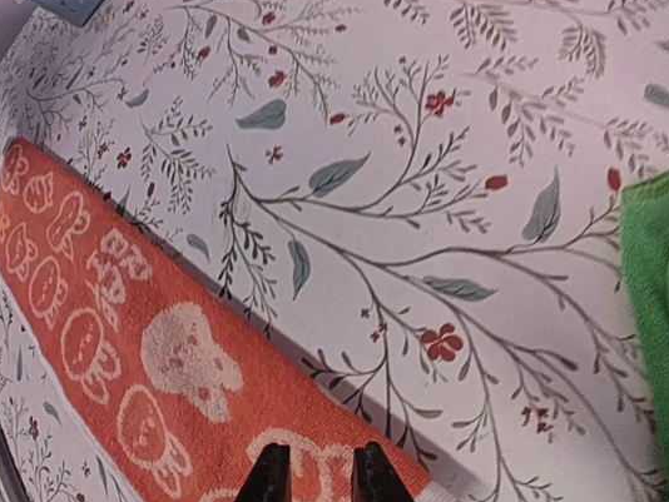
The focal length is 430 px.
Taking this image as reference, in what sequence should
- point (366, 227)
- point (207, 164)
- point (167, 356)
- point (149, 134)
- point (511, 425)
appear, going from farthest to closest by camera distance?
1. point (149, 134)
2. point (207, 164)
3. point (167, 356)
4. point (366, 227)
5. point (511, 425)

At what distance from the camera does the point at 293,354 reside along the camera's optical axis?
0.19 metres

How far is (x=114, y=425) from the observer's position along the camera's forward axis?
0.22 m

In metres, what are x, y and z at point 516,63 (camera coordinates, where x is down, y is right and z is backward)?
(-0.086, 0.085, -0.172)

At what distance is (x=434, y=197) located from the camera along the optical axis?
6.93 inches

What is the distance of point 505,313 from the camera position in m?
0.15

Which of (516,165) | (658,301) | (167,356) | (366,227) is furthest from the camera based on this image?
(167,356)

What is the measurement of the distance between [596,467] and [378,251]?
12.6cm

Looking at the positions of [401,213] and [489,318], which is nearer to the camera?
[489,318]

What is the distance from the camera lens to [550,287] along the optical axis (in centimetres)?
14.9

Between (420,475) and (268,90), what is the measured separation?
0.21 meters

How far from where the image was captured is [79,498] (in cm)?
22.5

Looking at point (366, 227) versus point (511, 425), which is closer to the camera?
point (511, 425)

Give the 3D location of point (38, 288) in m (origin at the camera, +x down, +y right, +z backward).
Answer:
(0.031, -0.232, -0.279)

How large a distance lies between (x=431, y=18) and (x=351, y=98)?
0.06m

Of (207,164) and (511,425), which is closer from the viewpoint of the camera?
(511,425)

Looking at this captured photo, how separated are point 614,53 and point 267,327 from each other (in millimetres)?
208

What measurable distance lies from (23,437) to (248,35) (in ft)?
1.18

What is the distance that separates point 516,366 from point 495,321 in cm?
1.9

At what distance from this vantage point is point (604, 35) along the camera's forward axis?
156 mm

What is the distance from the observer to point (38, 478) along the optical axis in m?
0.25

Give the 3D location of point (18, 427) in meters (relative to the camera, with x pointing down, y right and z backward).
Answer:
(0.153, -0.267, -0.273)

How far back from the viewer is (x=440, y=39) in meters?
0.19
